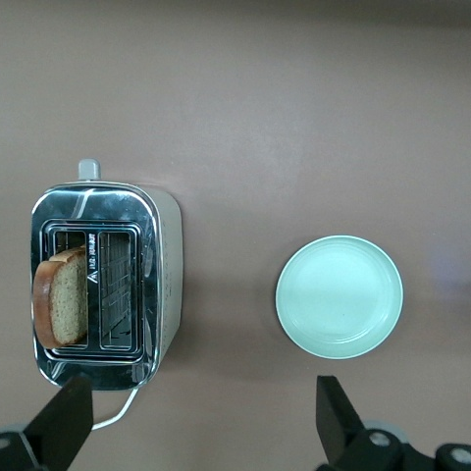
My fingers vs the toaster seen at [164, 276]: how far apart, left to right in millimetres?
left 68mm
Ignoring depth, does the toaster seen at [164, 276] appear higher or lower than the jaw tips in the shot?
higher
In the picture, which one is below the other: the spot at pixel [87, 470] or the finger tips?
the spot at pixel [87, 470]
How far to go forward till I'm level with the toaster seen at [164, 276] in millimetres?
290mm
